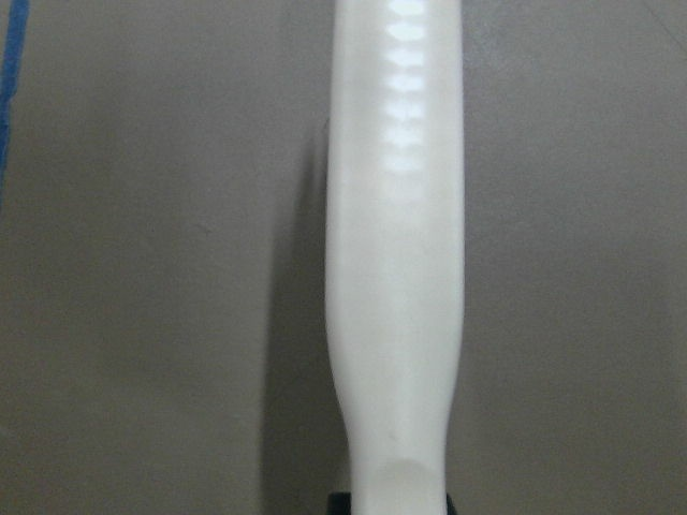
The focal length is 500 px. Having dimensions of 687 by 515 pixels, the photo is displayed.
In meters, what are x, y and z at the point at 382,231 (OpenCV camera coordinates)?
(0.010, -0.007, 0.132)

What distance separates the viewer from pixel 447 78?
143 mm

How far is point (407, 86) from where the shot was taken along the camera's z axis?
5.47 inches

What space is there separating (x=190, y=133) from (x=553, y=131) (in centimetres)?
18.6

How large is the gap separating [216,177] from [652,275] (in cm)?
22.4

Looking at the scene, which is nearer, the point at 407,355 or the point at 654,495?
the point at 407,355

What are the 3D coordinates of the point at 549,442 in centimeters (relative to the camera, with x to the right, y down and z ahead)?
(9.8, 9.0, 23.8)

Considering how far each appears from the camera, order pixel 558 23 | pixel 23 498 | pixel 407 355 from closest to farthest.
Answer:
pixel 407 355 < pixel 23 498 < pixel 558 23

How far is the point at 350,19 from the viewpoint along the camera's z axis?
0.478 ft

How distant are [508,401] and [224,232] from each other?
0.531ft

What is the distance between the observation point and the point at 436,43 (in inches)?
5.68

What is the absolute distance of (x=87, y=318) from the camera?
244mm

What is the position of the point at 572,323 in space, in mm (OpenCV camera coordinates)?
(112, 33, 244)

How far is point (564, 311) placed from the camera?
0.245 metres

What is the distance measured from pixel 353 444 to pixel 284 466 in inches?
4.84

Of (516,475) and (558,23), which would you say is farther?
(558,23)

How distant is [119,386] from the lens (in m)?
0.240

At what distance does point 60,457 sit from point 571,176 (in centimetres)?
28.6

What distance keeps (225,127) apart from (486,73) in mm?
138

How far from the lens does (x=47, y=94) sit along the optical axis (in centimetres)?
25.6

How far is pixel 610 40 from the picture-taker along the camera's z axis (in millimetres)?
260

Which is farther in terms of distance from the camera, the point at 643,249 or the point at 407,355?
the point at 643,249

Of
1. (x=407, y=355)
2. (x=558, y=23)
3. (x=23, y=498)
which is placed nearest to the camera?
(x=407, y=355)
